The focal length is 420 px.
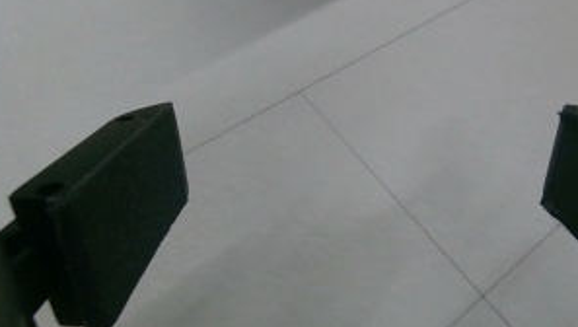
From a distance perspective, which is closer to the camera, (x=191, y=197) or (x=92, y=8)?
(x=191, y=197)

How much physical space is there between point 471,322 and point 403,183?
0.047m

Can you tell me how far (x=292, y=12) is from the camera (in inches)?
7.07

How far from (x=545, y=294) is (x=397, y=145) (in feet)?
0.215

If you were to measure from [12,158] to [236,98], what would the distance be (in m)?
0.075

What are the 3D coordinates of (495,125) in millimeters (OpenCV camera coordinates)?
(76, -14, 148)

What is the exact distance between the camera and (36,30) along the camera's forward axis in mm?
178

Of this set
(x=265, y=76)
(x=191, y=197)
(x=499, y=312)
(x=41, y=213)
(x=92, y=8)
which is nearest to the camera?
(x=41, y=213)

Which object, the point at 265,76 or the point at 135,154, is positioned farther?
the point at 265,76

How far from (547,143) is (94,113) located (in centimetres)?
16.2

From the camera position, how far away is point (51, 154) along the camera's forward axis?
149mm

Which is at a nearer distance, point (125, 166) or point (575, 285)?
point (125, 166)

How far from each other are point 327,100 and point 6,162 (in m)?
0.109

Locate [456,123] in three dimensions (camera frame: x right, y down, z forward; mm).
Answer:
(61, -15, 149)

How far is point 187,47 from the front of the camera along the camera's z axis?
17.1cm

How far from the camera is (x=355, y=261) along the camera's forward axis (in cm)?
12.6

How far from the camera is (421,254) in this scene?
126mm

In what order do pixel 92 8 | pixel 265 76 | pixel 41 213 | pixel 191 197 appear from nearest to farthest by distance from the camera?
pixel 41 213 → pixel 191 197 → pixel 265 76 → pixel 92 8

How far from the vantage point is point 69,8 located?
0.604ft

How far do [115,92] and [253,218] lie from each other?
73 millimetres

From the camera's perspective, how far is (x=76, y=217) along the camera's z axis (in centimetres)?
6.6

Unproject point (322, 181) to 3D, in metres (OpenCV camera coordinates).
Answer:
(0.011, 0.006, 0.140)

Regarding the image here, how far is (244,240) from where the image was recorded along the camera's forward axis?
0.131 m
